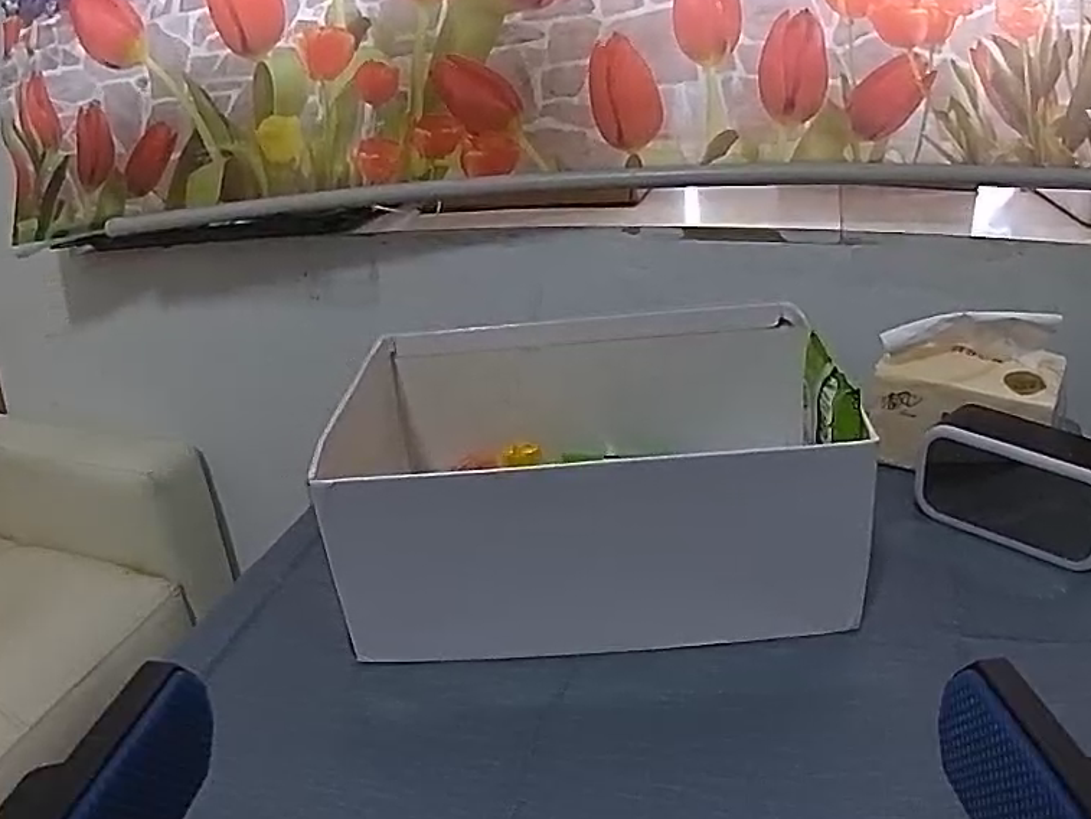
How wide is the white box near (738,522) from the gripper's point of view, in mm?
277

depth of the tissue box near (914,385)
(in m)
0.573

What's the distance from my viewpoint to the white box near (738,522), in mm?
428

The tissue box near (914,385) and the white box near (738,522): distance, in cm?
22.3

